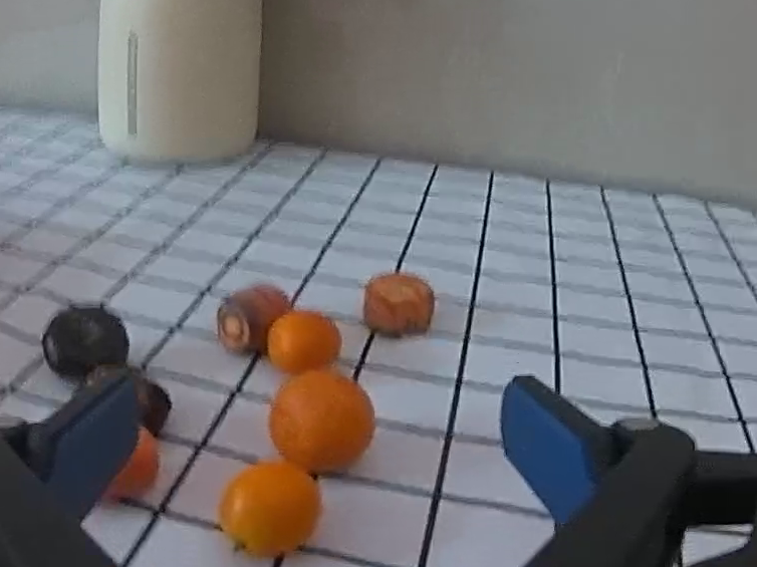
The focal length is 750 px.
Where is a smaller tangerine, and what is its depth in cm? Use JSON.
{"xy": [305, 340], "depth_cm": 32.4}
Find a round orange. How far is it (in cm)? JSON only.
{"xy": [272, 503], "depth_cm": 22.6}
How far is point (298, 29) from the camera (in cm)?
63.2
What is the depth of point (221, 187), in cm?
55.1
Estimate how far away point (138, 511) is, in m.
0.25
